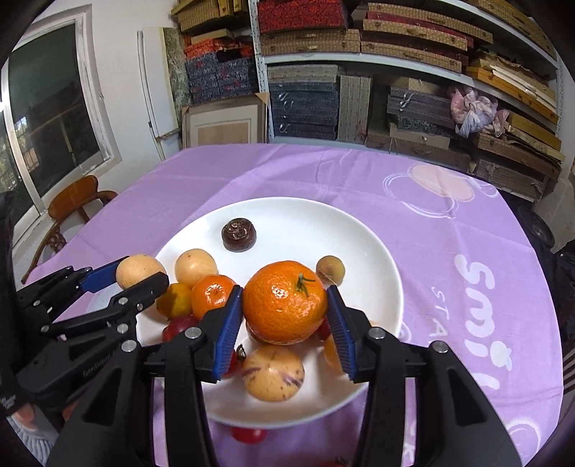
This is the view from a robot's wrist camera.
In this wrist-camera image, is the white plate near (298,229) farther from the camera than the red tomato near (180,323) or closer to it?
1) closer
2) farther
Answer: 2
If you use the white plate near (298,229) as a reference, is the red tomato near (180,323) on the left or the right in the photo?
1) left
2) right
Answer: 1
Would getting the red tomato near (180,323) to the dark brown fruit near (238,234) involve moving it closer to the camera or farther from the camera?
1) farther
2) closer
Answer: 1
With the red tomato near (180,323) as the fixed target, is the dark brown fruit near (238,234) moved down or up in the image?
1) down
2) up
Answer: 1
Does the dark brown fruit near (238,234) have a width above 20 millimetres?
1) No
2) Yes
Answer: 2
